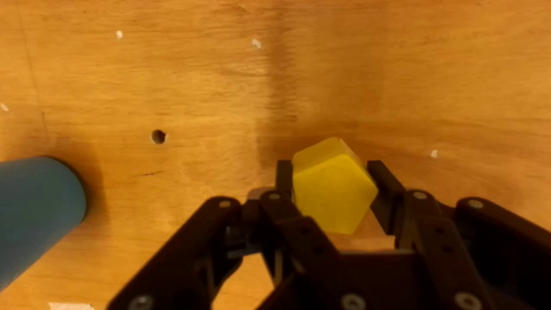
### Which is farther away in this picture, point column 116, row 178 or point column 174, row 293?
Point column 116, row 178 is the more distant one.

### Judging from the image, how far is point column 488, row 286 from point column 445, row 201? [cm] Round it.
It comes to 12 cm.

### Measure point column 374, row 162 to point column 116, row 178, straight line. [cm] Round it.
~17 cm

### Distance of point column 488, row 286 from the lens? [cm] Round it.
It's roughly 8 cm from the lens.

